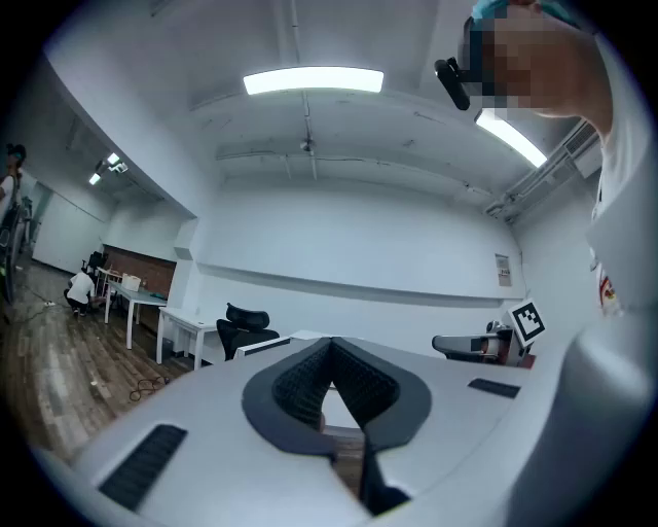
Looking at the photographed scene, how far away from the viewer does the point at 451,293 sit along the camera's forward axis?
1.701 metres

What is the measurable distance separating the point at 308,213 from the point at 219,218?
1479 mm

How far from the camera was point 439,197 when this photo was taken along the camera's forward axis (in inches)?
83.91

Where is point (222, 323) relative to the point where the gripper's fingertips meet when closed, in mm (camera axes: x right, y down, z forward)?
(-837, 417, 908)

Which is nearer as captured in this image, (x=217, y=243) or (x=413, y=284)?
(x=413, y=284)

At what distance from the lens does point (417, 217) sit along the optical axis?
2.024 meters

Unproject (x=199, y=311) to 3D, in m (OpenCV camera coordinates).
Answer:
(-1.801, 0.673, 1.736)

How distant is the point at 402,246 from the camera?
190.5 centimetres

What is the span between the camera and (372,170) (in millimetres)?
2003

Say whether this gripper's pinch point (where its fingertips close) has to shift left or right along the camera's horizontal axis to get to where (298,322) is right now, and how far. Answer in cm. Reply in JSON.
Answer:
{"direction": "left", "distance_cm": 38.8}

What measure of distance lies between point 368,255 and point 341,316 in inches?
32.09

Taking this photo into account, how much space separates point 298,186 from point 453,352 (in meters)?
2.523

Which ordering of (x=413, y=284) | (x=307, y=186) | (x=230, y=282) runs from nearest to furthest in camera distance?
(x=413, y=284)
(x=230, y=282)
(x=307, y=186)

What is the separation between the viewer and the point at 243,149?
194.8 centimetres

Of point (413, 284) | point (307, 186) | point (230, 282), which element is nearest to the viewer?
point (413, 284)

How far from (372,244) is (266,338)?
1.561m

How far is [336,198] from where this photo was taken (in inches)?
84.34

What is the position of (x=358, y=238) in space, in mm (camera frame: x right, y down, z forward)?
(367, -318, 1955)

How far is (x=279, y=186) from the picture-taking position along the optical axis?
224.6 cm

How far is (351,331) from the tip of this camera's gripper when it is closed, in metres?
1.848

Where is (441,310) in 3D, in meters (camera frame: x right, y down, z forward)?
(1.506, 0.638, 1.779)

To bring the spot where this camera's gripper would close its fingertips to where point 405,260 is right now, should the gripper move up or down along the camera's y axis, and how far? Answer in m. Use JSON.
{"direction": "up", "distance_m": 0.080}

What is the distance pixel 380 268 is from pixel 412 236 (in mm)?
669

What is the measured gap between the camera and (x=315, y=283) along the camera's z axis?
1.948 meters

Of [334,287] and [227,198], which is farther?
[227,198]

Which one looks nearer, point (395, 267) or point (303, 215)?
point (395, 267)

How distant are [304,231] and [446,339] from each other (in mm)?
1957
